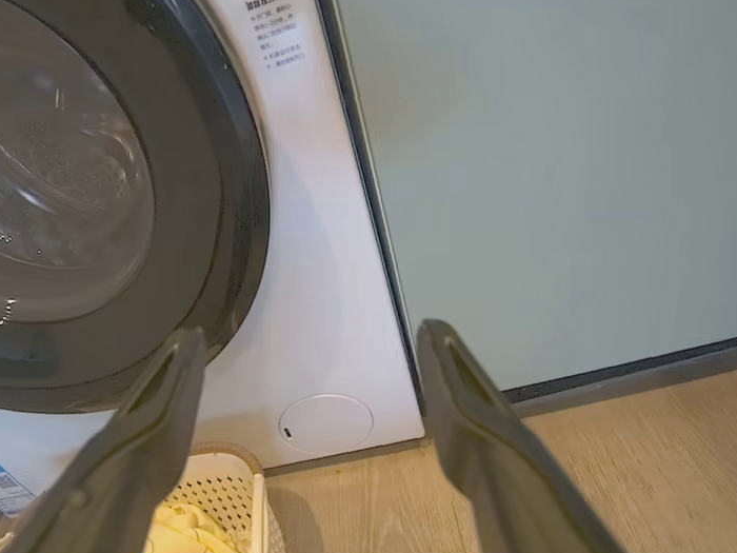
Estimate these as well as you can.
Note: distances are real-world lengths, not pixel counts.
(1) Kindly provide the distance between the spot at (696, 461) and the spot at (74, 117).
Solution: That's roughly 70.1 centimetres.
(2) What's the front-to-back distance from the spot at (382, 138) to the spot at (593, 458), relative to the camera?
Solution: By about 20.5 centimetres.
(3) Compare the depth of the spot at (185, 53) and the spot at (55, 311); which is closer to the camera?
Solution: the spot at (185, 53)
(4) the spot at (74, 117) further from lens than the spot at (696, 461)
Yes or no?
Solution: no
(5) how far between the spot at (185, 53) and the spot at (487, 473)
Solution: My estimate is 32.5 centimetres.
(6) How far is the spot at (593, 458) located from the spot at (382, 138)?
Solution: Roughly 44.9 centimetres in a straight line.
